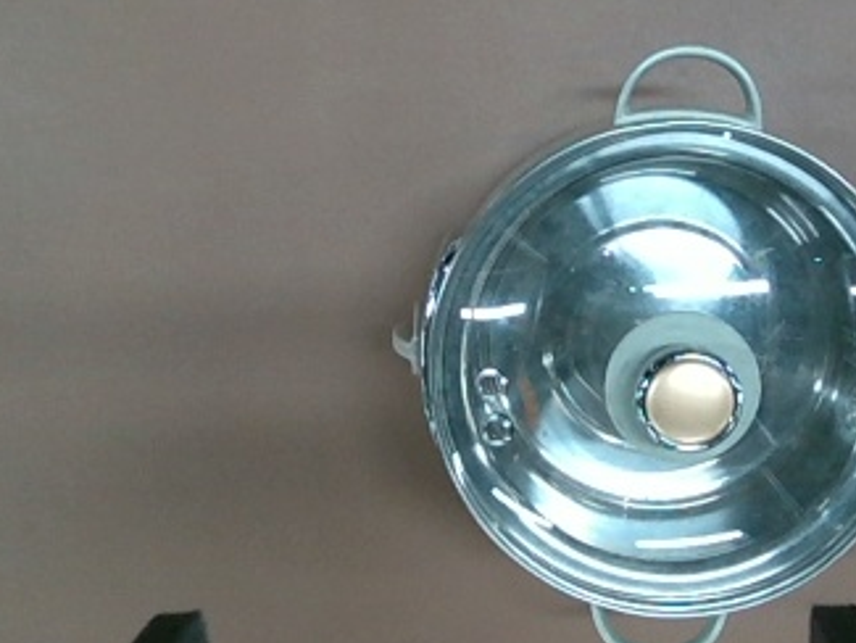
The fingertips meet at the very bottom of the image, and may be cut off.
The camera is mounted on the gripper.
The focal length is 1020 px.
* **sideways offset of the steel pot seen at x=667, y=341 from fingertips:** right by 5.3 centimetres
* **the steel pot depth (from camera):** 44.8 centimetres
